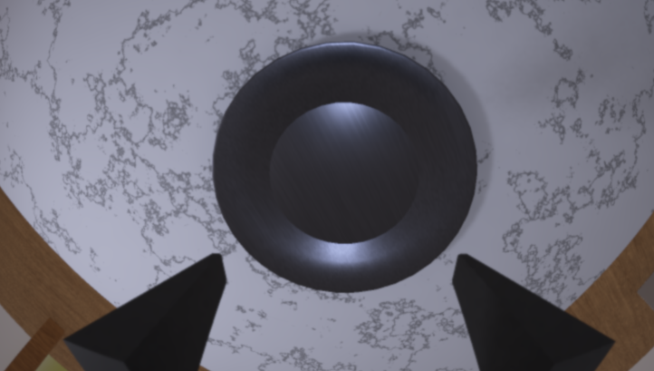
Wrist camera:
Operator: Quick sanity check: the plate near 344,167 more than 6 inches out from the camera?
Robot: yes
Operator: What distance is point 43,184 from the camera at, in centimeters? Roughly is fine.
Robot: about 32 centimeters
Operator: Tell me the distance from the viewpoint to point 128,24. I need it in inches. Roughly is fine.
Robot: about 10 inches
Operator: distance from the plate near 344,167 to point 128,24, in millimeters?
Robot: about 269 millimeters
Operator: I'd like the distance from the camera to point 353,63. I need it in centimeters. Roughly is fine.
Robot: about 24 centimeters
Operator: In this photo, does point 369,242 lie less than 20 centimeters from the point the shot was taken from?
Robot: no
